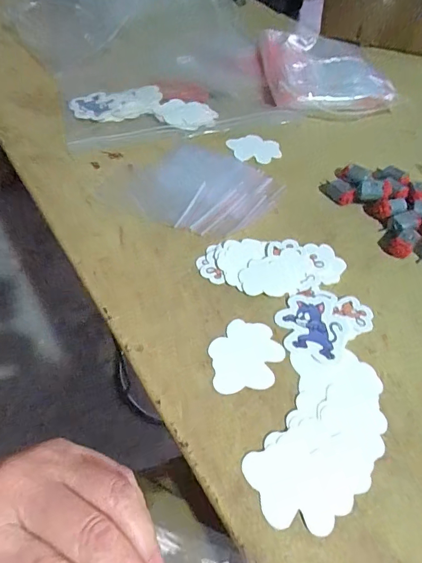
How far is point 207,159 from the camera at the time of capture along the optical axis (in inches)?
17.94

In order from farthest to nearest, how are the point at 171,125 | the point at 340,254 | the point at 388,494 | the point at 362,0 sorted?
1. the point at 362,0
2. the point at 171,125
3. the point at 340,254
4. the point at 388,494

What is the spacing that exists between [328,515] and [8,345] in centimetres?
112.2

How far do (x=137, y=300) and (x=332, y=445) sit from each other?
0.605ft

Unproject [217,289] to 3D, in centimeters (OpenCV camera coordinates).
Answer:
(0.6, 0.7, 34.2)

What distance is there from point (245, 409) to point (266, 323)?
0.074m

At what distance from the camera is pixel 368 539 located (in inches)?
9.10

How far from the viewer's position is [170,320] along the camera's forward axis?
0.322m

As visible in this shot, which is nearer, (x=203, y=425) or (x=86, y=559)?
(x=86, y=559)

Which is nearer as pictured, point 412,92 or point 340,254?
point 340,254

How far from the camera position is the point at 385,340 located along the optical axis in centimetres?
31.6

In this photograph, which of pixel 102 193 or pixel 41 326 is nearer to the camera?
pixel 102 193

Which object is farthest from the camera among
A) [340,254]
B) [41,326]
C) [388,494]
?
[41,326]

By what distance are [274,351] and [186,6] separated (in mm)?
625

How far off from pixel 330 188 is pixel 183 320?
21.5 cm

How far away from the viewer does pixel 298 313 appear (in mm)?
325

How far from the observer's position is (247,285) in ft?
1.115

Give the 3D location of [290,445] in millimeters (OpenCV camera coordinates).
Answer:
(52, 108, 261)

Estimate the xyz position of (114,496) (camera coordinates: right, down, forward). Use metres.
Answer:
(-0.044, 0.098, 0.181)

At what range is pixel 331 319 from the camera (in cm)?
32.0

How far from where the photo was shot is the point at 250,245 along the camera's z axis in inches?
14.38

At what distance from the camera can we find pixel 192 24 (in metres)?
0.673

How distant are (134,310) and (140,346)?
0.121ft
